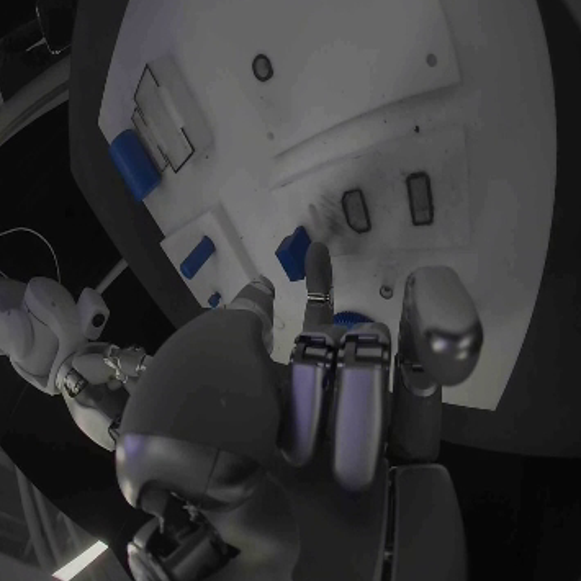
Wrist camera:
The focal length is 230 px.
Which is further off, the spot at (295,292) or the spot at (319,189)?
The spot at (295,292)
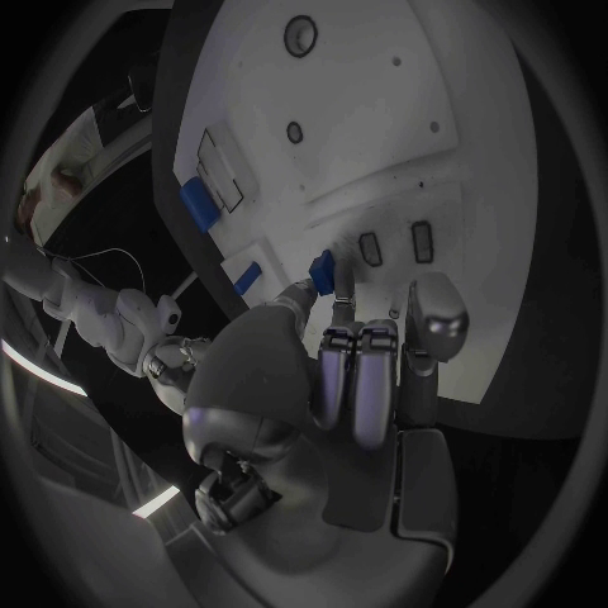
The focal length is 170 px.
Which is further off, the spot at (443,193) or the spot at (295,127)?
The spot at (295,127)
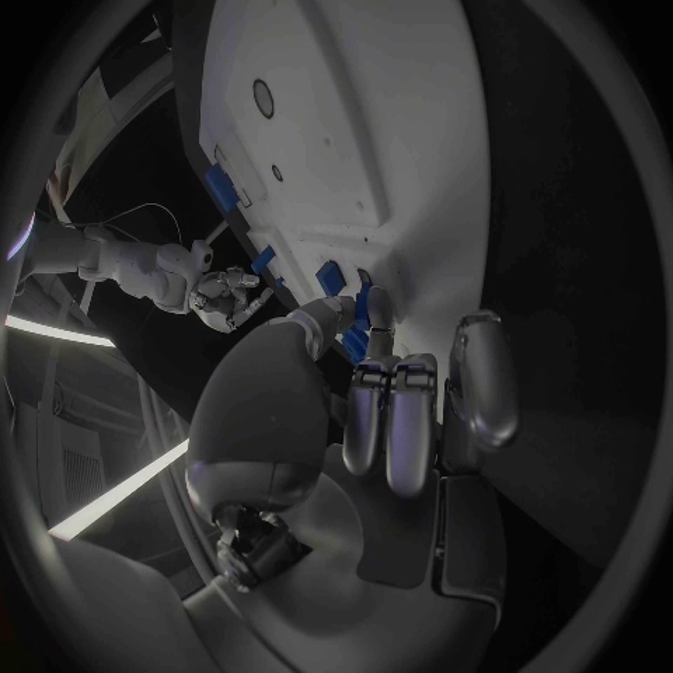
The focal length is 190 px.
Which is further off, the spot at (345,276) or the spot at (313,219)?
The spot at (345,276)
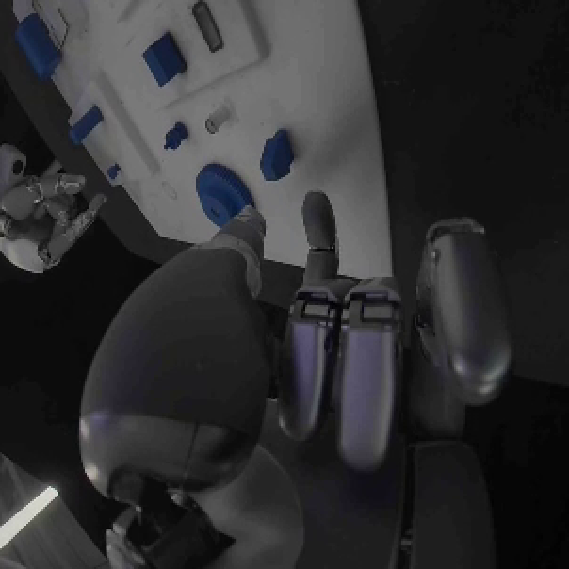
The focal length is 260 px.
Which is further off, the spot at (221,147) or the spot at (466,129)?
The spot at (221,147)
